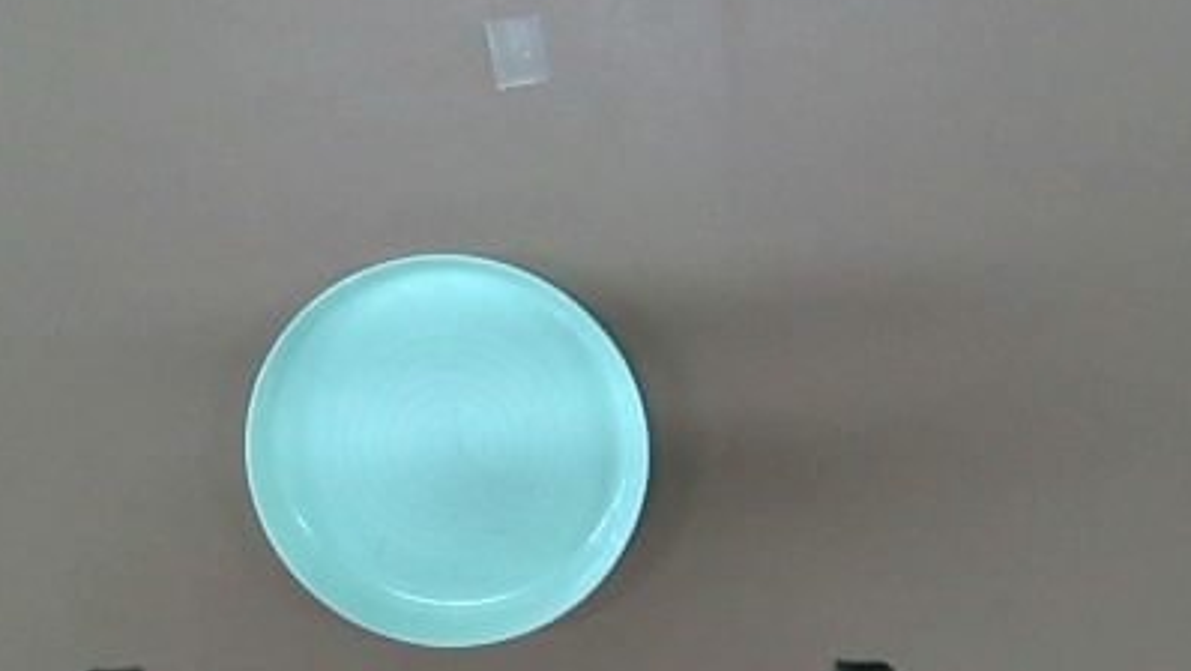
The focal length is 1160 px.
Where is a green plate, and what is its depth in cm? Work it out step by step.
Location: (444, 411)
Opposite edges: (306, 310), (588, 591)
Span in the image = √((588 - 306)² + (591 - 310)²) = 398 px
True span ≈ 18.4 cm
Distance = focal length · true span / span in the image = 1160 · 18.4 / 398 = 53.6 cm
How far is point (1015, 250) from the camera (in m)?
0.525
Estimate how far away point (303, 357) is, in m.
0.537
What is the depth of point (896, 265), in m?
0.528
